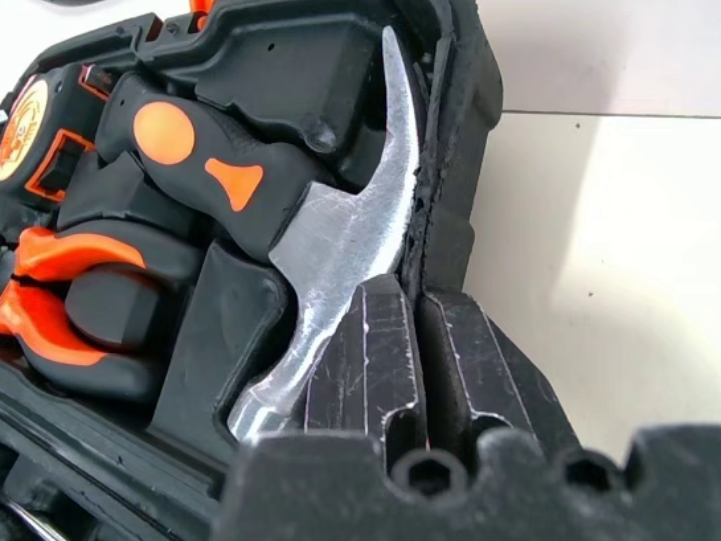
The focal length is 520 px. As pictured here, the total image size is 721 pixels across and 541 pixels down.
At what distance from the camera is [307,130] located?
121 millimetres

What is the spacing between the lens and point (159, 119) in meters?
0.15

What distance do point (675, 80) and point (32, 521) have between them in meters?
0.21

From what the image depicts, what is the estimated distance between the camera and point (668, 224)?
0.385 feet

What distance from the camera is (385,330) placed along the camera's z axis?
7.6 cm

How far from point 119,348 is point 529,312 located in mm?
110

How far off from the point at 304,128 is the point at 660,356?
3.63 inches

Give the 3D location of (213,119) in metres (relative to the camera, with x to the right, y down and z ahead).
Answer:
(-0.039, -0.040, 0.140)

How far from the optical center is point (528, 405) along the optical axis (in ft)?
0.21

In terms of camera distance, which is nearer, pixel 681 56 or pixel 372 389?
pixel 372 389

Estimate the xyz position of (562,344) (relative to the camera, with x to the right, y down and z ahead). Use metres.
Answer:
(0.046, 0.017, 0.118)

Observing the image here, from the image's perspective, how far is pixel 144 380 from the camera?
0.14 m

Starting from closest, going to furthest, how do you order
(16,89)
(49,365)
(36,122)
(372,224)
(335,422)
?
(335,422)
(372,224)
(49,365)
(36,122)
(16,89)

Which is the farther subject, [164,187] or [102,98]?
[102,98]

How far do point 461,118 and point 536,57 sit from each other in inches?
2.75

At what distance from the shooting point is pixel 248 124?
139mm

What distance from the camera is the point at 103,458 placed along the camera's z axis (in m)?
0.13

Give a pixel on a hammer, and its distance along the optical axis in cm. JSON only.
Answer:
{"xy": [340, 220], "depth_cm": 10.9}
